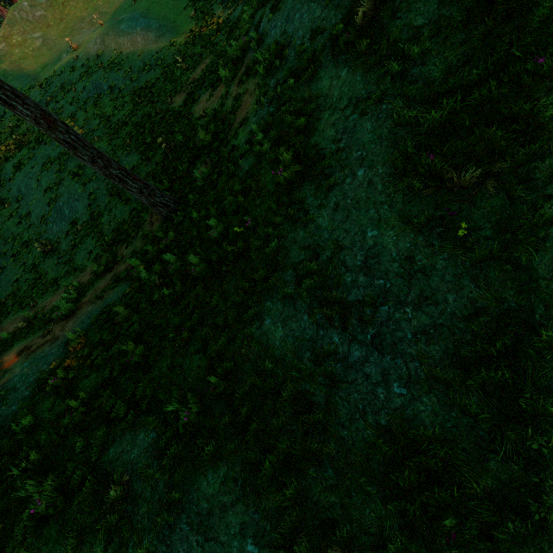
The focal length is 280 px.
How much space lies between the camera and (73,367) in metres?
5.94

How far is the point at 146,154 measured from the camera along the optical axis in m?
13.3

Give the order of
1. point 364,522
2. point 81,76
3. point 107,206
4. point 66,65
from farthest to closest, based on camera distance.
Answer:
point 66,65, point 81,76, point 107,206, point 364,522

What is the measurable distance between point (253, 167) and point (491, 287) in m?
4.92

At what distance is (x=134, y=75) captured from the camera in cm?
1741

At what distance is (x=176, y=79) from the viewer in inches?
627

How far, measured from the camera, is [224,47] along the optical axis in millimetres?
13594

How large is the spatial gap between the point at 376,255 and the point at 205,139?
8.21 m

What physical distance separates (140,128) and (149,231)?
27.1ft

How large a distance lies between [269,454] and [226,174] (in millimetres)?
6228

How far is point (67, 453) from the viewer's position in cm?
475

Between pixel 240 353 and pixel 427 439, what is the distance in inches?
106

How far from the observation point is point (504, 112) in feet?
9.22

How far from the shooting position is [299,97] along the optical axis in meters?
5.27

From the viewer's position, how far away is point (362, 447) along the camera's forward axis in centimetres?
316

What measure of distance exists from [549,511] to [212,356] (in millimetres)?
4062

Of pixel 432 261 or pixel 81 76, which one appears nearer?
pixel 432 261

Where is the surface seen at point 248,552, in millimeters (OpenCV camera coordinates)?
(-333, 3272, 3277)

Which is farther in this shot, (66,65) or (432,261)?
(66,65)

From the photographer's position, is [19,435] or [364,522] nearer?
[364,522]

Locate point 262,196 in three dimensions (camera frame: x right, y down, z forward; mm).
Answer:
(-282, -1583, 5477)

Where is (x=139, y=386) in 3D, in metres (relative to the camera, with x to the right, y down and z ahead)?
(-2.50, 2.01, 5.04)

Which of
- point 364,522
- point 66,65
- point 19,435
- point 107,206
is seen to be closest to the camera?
point 364,522
